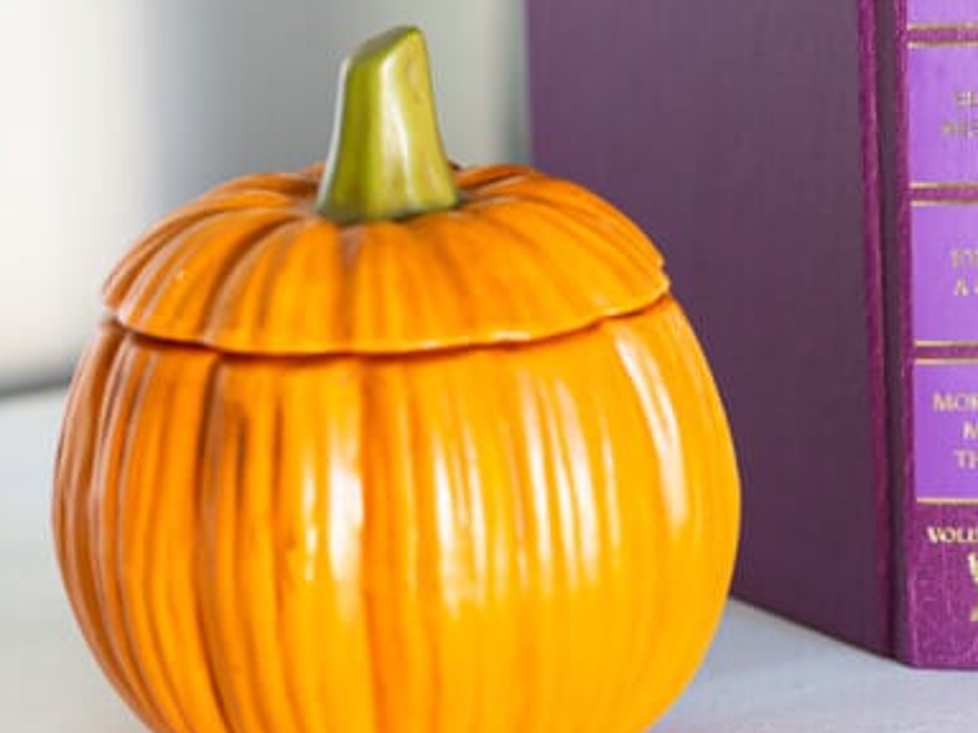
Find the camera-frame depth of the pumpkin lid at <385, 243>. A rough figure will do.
1027 mm
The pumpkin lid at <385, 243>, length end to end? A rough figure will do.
99 mm
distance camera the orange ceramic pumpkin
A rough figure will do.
1001 mm
